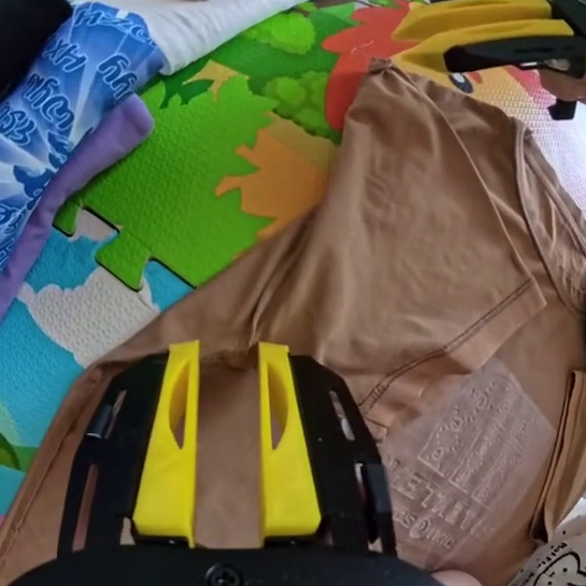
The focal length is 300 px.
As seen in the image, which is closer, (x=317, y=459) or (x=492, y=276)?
(x=317, y=459)

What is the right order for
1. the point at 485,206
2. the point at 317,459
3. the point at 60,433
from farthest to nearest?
1. the point at 485,206
2. the point at 60,433
3. the point at 317,459

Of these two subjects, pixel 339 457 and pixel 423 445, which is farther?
pixel 423 445

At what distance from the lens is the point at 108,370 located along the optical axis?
19.4cm

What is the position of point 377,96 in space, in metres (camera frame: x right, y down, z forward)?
(0.078, -0.167, 0.230)

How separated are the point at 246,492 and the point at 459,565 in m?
0.276

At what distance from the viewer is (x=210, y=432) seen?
0.657ft

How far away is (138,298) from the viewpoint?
208 millimetres

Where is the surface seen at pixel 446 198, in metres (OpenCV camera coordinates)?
(0.129, -0.080, 0.236)

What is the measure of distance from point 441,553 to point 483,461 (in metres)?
0.109

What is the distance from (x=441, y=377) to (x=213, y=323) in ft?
0.588

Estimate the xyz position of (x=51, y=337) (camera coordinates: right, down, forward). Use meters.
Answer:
(-0.193, 0.030, 0.191)

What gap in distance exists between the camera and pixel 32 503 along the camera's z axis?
6.35 inches

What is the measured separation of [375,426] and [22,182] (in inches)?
11.16

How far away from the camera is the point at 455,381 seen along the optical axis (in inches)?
9.15

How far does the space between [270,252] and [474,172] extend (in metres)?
0.198

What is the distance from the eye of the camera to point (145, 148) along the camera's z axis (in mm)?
224

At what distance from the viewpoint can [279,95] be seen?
0.813ft

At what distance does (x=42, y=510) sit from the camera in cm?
16.2

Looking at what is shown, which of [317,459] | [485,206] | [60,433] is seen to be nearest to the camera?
[317,459]

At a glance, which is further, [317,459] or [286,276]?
[286,276]

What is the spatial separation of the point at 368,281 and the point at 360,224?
0.041 meters

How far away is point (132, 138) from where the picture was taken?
19.9 cm
